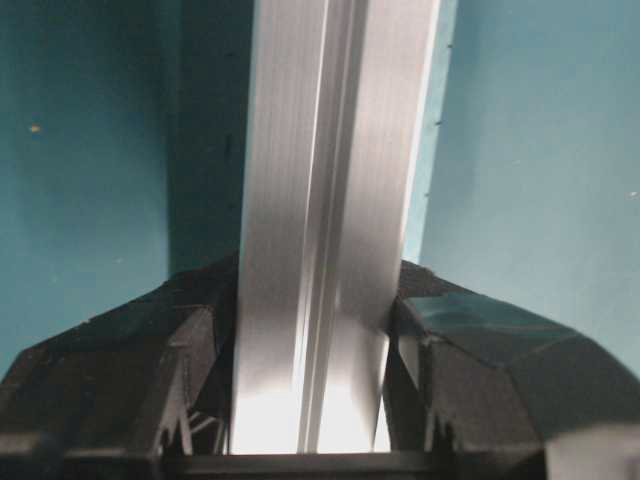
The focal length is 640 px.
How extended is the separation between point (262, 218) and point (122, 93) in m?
0.075

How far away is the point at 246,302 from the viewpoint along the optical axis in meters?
0.117

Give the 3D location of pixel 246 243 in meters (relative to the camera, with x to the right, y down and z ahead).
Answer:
(-0.011, 0.001, 0.115)

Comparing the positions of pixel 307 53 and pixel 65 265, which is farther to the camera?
pixel 65 265

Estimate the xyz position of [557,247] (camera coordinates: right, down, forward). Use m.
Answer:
(0.072, 0.004, 0.182)

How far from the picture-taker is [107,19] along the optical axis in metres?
0.160

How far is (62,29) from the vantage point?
16.1cm

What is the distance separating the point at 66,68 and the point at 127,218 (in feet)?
0.140

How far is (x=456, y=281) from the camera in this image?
18.7 centimetres

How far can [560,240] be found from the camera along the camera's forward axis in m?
0.182

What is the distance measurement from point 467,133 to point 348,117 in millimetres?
73

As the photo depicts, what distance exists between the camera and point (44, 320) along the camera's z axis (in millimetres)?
188

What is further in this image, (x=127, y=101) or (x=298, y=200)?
(x=127, y=101)

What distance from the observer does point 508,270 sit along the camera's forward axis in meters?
0.185

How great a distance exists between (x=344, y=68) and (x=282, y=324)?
4.7cm

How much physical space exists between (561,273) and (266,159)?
11.3 cm

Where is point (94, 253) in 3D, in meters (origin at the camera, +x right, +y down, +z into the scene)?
(-0.061, 0.005, 0.181)

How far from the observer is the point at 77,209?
177 millimetres

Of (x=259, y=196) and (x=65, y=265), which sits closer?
(x=259, y=196)

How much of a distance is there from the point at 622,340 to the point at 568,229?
1.63 inches

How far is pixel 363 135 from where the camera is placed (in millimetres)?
109
